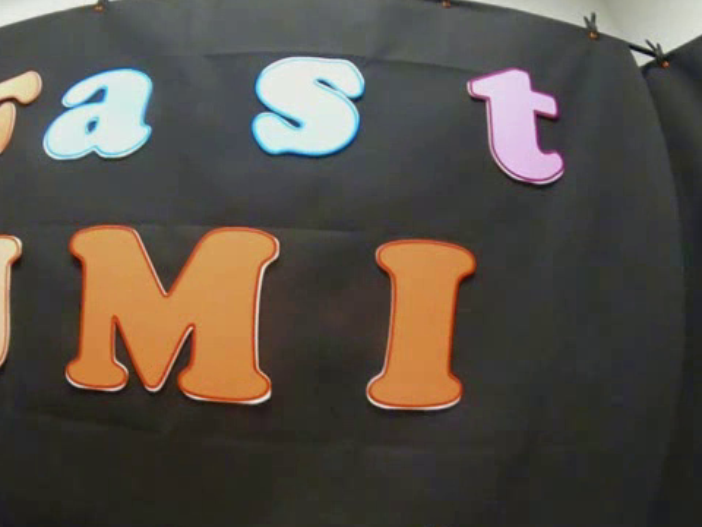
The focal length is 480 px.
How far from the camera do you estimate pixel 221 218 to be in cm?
73.1

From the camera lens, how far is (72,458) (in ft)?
2.124

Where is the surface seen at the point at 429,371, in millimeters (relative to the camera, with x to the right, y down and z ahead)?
(123, 185, 701)

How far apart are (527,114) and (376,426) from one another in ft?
2.265

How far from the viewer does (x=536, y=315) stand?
73.5 cm

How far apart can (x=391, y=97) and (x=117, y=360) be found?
69.6 centimetres

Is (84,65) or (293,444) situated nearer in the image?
(293,444)

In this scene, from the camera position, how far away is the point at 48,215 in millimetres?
712

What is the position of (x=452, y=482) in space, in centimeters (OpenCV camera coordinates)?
(17.5, 39.2, 67.2)

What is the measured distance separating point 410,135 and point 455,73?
195 mm

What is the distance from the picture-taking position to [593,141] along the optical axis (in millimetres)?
819

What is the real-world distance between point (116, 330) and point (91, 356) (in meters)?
0.068

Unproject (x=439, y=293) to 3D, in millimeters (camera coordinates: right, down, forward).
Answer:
(139, 50, 724)

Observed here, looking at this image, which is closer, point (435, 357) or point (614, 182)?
point (435, 357)

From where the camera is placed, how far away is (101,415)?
2.179 feet

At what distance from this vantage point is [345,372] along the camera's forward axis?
0.695 metres

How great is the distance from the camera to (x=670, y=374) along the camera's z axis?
2.385 ft

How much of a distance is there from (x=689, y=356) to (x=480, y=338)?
1.468 feet

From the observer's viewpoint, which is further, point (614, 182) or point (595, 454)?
point (614, 182)

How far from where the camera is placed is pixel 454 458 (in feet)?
2.230

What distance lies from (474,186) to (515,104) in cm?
23.1
